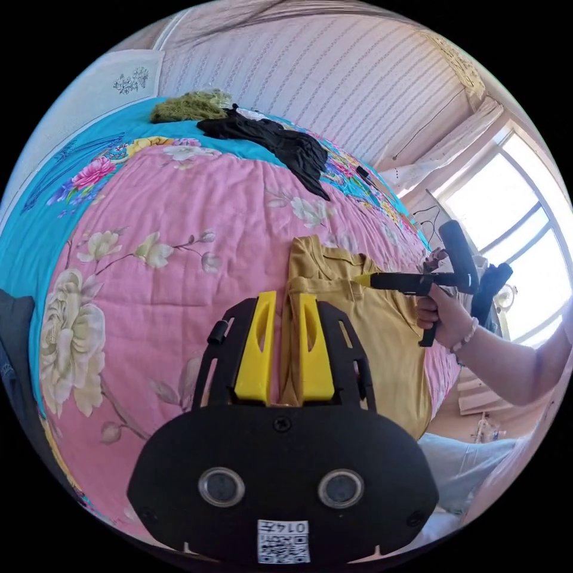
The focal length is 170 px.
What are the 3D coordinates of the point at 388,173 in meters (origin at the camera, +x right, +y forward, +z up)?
(1.183, 1.481, 1.388)

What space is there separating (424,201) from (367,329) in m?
2.322

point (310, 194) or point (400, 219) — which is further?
point (400, 219)

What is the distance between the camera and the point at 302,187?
45.6 cm

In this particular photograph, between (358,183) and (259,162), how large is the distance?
68.2cm

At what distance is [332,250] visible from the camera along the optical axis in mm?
366

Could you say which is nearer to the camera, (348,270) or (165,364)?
(165,364)

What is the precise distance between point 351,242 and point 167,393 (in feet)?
1.635

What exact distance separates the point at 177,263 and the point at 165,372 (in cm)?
14.3

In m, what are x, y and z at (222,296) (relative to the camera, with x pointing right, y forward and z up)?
(-0.090, 0.216, -0.006)

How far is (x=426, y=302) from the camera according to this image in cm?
22.0

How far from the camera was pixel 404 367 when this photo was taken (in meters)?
0.328

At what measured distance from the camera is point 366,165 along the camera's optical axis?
1.449 m

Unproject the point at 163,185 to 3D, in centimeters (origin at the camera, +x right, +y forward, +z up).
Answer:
(-25.2, 23.9, 21.3)

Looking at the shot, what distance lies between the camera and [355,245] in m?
0.443

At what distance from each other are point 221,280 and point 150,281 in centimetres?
10.1

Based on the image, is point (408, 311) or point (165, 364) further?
point (408, 311)

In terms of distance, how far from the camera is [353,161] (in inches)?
45.73

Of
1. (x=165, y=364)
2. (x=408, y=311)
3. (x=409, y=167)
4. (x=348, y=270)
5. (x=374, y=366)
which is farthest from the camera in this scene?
(x=409, y=167)

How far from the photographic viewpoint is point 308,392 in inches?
2.38

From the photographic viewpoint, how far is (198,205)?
0.254m

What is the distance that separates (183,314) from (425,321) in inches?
14.48

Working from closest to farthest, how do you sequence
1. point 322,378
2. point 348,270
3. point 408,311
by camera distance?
point 322,378, point 348,270, point 408,311
